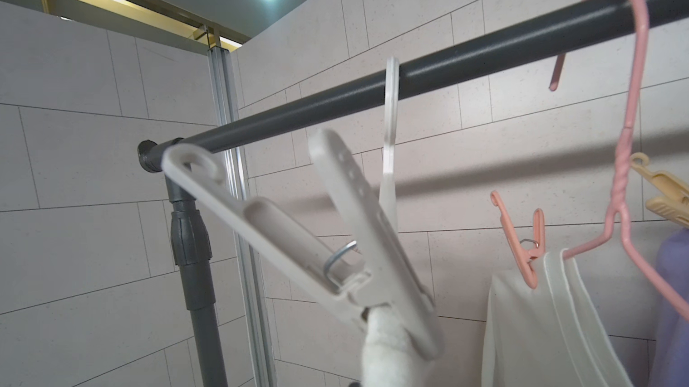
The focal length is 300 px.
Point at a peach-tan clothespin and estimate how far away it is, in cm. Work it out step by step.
Location: (681, 209)
Endpoints: (663, 217), (687, 183)
Span in pixels = √((687 − 663)² + (217 − 183)²) = 42 px
True span ≈ 3.1 cm
Depth = focal length × true span ÷ span in pixels = 300 × 3.1 ÷ 42 = 22.1 cm
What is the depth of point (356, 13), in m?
0.432
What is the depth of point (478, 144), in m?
0.375
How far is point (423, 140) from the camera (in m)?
0.413
